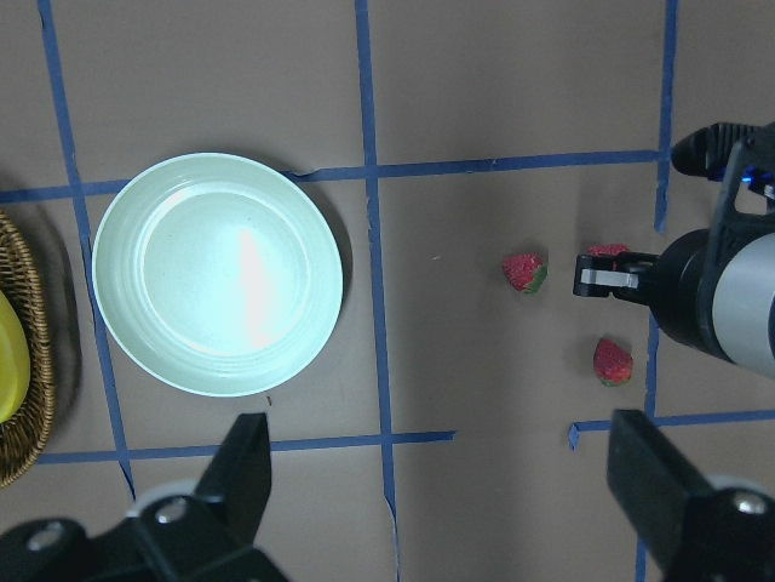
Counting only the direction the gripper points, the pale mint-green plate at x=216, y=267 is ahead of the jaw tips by 30.9 cm.
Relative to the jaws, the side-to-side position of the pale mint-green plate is 16.8 cm to the left.
